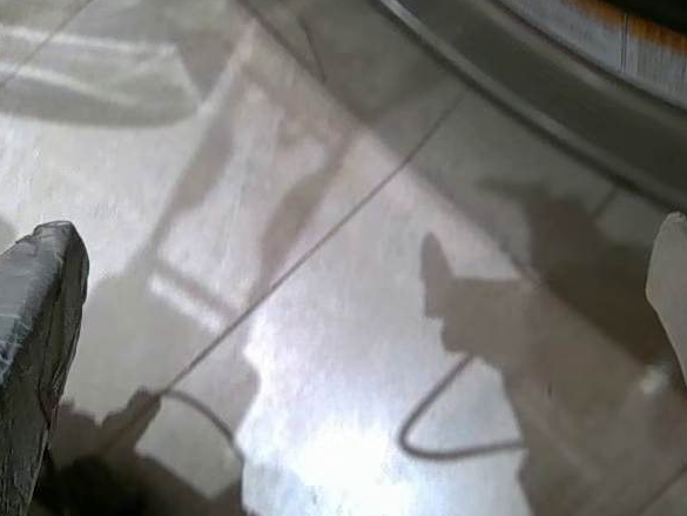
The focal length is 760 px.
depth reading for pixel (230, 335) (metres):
0.659
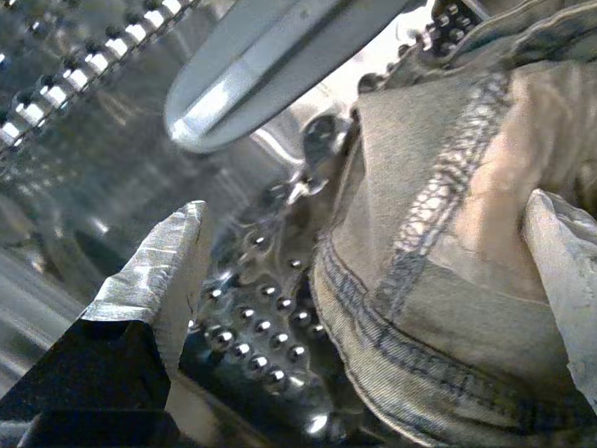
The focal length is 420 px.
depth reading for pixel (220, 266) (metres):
0.213
